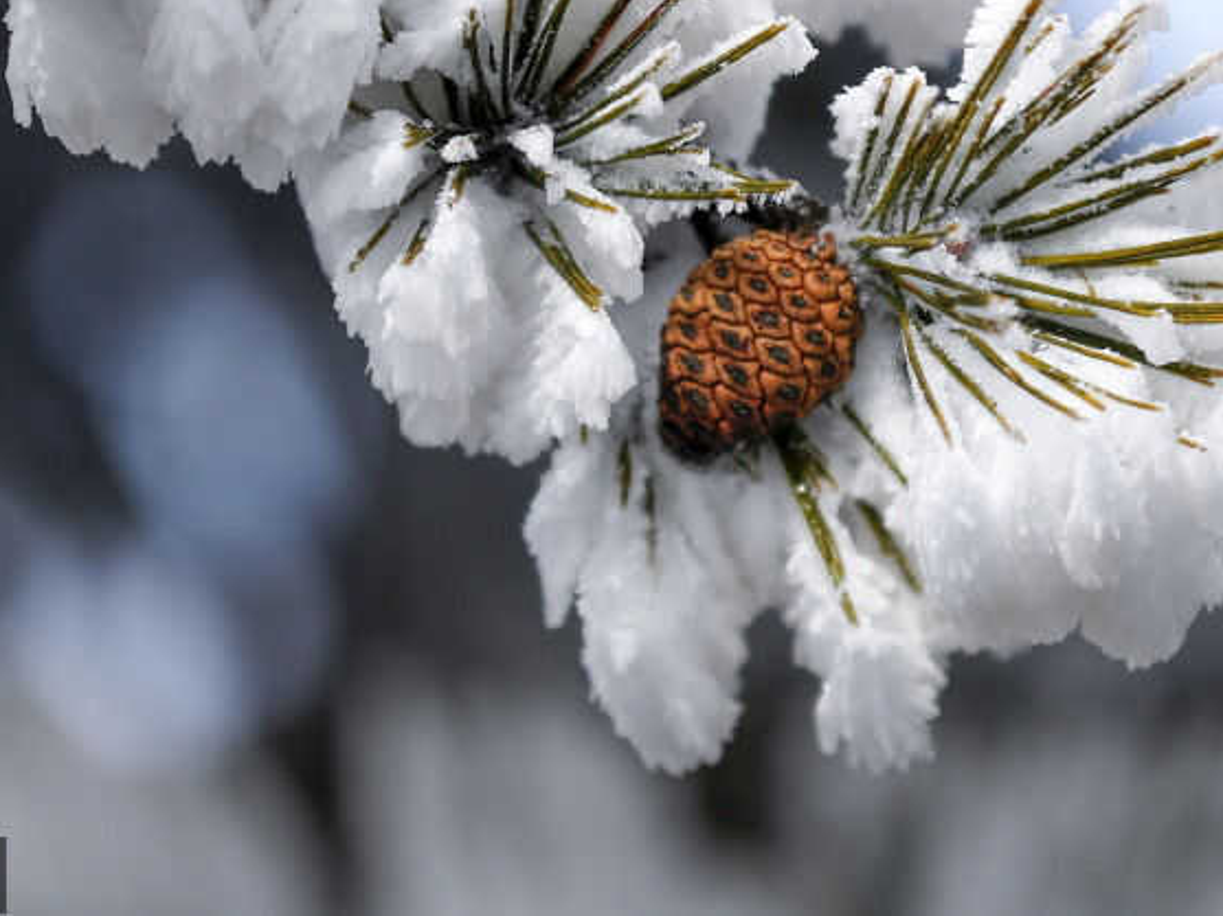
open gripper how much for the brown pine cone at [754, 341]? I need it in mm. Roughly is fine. 30 millimetres.
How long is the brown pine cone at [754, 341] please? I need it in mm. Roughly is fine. 45 millimetres.
